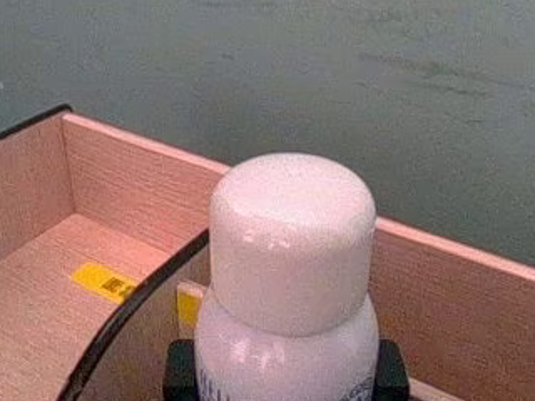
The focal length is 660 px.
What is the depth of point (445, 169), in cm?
29.8
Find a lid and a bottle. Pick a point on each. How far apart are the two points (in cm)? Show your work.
Lid: pixel (293, 218), depth ≈ 12.0 cm
Bottle: pixel (285, 329), depth ≈ 12.7 cm
Offset in the image plane ≈ 2.2 cm
Depth offset = 12.7 − 12.0 = 0.7 cm
Total distance = √(offset in the image plane² + depth offset²) = √(2.2² + 0.7²) = 2.3 cm
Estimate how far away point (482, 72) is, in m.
0.270
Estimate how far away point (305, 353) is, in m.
0.128
